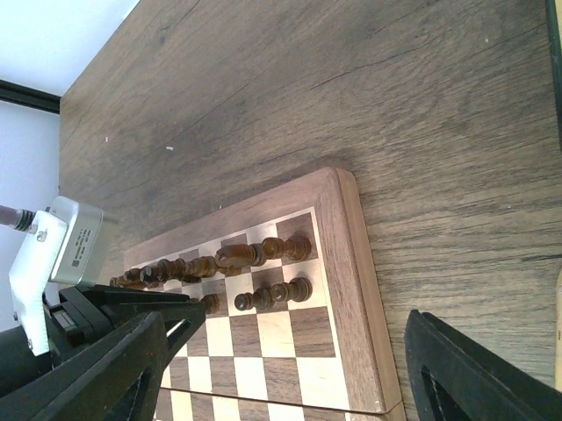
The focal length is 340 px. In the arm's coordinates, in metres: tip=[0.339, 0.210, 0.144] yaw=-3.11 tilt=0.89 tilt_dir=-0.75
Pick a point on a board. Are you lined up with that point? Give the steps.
Board: at (319, 353)
Spot straight below the gripper: (438, 296)
Offset right in the image ≈ -0.064 m
Offset up in the image ≈ -0.036 m
Image right, in the arm's axes = (cos(yaw), sin(yaw)) = (cos(-3.11), sin(-3.11)) = (-1.000, -0.032)
Image up, in the arm's axes = (-sin(yaw), cos(yaw)) = (0.032, -1.000)
Move = offset right × image right + offset up × image up = -0.064 × (-1.000, -0.032) + (-0.036) × (0.032, -1.000) = (0.063, 0.038) m
Target = tip + move = (0.339, 0.210) + (0.063, 0.038) = (0.402, 0.248) m
Length of the move = √(0.063² + 0.038²) = 0.074 m
Lined up (within 0.02 m)? 0.074 ≥ 0.02, so no
